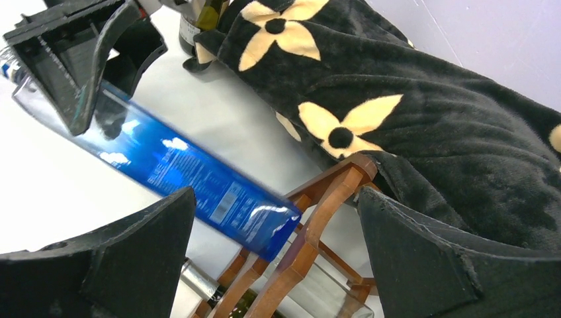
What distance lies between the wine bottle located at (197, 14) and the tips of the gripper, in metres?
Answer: My estimate: 0.417 metres.
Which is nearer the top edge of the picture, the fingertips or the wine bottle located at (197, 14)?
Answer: The wine bottle located at (197, 14) is closer to the top edge than the fingertips.
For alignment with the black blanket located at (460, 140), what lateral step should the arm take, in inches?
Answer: For the black blanket located at (460, 140): 7.7 inches to the right.
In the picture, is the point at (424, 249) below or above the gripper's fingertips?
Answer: In the picture, the point at (424, 249) is below the gripper's fingertips.
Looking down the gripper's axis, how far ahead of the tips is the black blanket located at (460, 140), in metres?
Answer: 0.126 metres forward.
